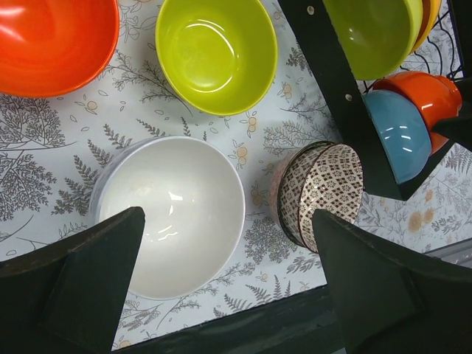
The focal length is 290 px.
nearest to the jaws — the white bowl at <186, 184> or the orange bowl at <57, 43>? Answer in a sentence.
=> For the white bowl at <186, 184> versus the orange bowl at <57, 43>, the item nearer the tool tip is the white bowl.
How close are the fingertips to the red-orange bowl at <435, 95>, distance-wise? Answer in a sentence.
=> From the end effector fingertips to the red-orange bowl at <435, 95> it is 302 millimetres.
How far is the fingertip position from the lime bowl at <217, 44>? Answer in a sentence.
=> Right now, the lime bowl at <217, 44> is 199 millimetres from the gripper tips.
